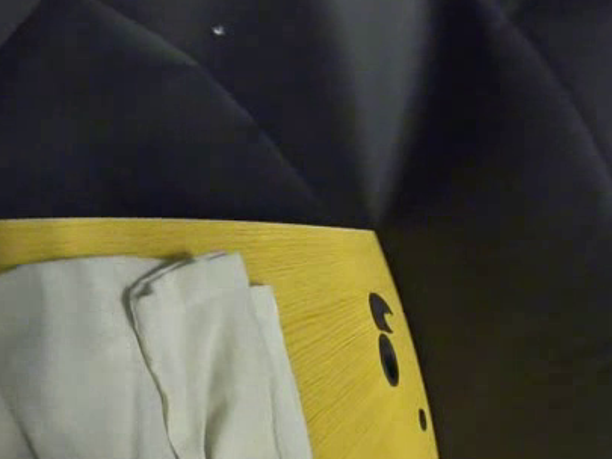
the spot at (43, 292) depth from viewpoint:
13 cm
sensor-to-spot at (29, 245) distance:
14 cm
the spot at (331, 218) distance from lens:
62 cm
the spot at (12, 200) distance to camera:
46 cm
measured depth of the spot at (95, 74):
43 cm
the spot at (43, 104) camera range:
42 cm
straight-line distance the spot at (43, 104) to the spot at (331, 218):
36 cm
